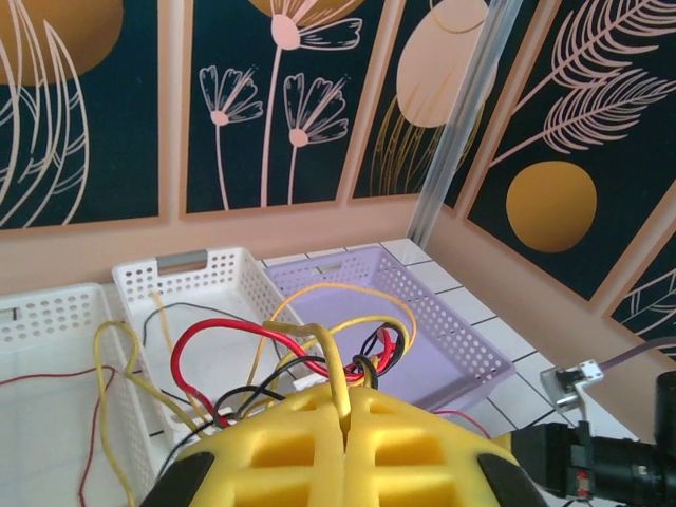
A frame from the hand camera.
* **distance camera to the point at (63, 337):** 565 millimetres
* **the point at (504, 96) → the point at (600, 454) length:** 685 millimetres
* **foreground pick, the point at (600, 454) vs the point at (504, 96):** the point at (600, 454)
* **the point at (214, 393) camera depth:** 554 millimetres
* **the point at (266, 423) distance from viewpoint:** 74 millimetres
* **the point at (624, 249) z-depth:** 703 millimetres
